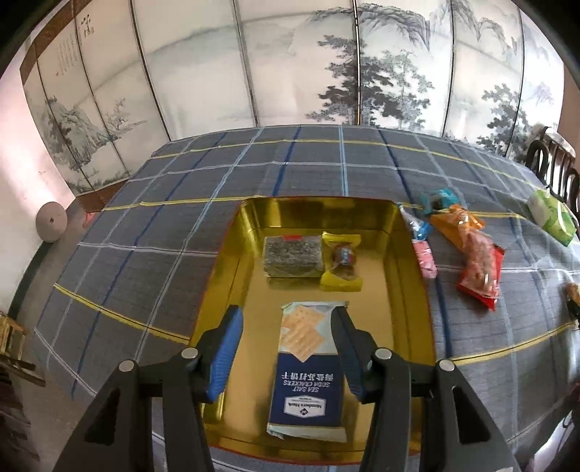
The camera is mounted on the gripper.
1. For this image, determine the depth of the spot at (107,315).
8.5 inches
2. what is distance of the spot at (255,244) to the camera
10.3 inches
3. I want to know how far the spot at (436,337) is from the camera.
6.5 inches
